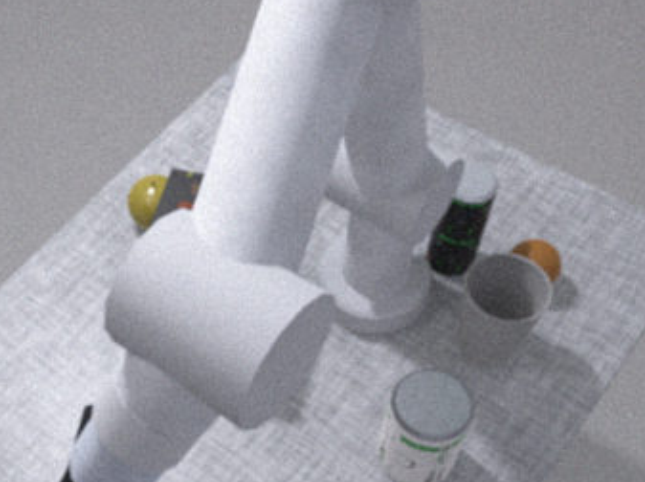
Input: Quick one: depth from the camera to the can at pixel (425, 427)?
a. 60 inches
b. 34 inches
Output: b
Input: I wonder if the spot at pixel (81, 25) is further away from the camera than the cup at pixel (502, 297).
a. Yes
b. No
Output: a
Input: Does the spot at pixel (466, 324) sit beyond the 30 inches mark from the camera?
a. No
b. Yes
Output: b
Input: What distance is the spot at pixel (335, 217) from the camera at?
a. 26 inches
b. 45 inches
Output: b
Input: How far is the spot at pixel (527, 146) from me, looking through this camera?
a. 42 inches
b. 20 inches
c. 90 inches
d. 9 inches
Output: c
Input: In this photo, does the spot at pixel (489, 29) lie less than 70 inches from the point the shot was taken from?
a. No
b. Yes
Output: a
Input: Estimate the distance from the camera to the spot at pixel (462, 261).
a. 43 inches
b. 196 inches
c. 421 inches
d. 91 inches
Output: a
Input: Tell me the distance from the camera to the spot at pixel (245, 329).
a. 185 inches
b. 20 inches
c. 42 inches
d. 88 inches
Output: b
